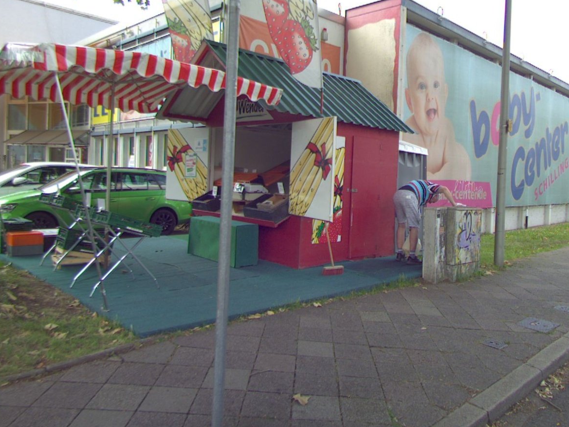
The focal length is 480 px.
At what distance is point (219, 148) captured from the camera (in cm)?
861

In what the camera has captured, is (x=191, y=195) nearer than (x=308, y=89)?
No

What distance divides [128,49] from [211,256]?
3.26 m

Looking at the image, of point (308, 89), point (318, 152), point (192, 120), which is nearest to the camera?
point (318, 152)

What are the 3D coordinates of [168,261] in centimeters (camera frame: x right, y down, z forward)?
(-161, 63, 694)

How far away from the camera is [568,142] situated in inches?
1031

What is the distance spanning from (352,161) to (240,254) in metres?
2.15

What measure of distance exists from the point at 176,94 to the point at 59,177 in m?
4.51

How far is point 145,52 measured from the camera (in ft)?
15.1

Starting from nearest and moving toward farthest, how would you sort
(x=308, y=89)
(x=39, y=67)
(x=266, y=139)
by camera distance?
(x=39, y=67), (x=308, y=89), (x=266, y=139)

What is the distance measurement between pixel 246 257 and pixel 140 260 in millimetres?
1532

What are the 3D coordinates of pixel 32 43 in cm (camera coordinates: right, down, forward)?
(-212, -139, 419)

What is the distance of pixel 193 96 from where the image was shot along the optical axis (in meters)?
7.80

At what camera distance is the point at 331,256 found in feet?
23.2

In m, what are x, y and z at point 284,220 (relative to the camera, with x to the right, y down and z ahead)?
(0.01, 0.09, 6.92)

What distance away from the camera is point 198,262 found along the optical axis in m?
6.91

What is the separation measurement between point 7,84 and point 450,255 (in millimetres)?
6530

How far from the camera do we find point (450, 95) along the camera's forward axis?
17.0 m

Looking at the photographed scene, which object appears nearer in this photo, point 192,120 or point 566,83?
point 192,120

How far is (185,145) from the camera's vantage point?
28.1ft

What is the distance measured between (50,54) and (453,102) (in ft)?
51.8

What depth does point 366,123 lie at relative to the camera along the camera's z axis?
285 inches

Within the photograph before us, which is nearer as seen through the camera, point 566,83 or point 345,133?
point 345,133
